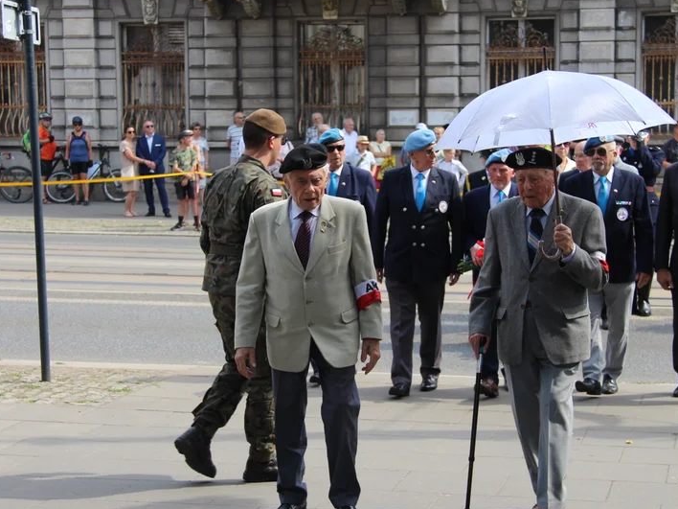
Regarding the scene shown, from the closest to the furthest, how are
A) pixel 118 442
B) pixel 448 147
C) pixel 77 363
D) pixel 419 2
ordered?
pixel 448 147 → pixel 118 442 → pixel 77 363 → pixel 419 2

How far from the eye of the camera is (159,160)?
2604 cm

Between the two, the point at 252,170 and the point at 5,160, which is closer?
the point at 252,170

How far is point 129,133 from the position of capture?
25.2 metres

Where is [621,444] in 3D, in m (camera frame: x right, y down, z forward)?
(1.65, 1.11, 7.22)

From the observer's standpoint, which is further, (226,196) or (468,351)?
(468,351)

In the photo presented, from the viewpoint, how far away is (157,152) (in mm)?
25921

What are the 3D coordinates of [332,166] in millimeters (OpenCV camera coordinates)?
(-47, -663, 9372)

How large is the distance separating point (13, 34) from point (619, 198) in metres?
4.56

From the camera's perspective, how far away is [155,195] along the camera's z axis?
1170 inches

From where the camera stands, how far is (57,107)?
29.6 metres

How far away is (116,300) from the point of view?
1348 centimetres

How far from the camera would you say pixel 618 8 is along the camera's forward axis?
26.8 metres

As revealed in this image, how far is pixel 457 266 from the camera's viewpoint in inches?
356

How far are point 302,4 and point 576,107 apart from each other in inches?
935

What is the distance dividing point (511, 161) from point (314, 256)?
102 centimetres

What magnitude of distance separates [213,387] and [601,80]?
2554 mm

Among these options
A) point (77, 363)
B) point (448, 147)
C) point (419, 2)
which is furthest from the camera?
point (419, 2)

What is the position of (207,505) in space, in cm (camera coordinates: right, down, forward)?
(-65, 123, 610)

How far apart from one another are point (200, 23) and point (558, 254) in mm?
24452

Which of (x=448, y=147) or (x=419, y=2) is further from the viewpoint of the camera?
(x=419, y=2)

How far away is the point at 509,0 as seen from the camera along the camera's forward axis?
90.2 ft

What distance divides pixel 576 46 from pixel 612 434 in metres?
20.7
